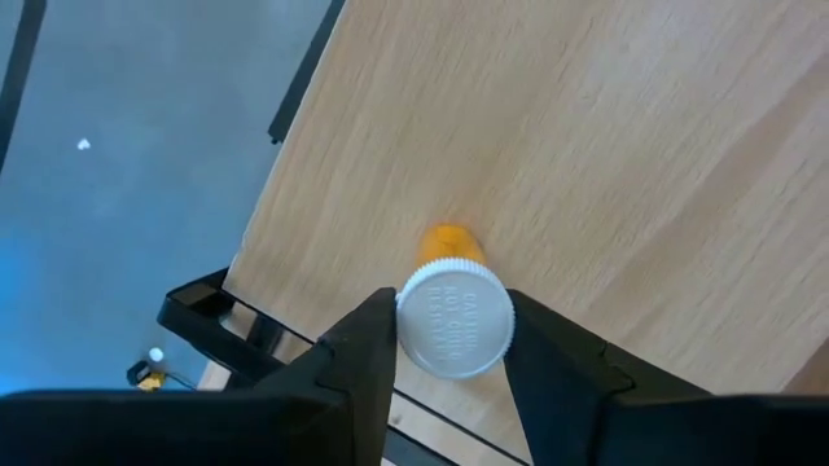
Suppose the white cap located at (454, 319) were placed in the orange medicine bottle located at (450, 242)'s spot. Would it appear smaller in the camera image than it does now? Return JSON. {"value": "yes"}
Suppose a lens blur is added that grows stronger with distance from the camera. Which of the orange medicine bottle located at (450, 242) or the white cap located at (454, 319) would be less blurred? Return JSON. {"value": "the white cap"}
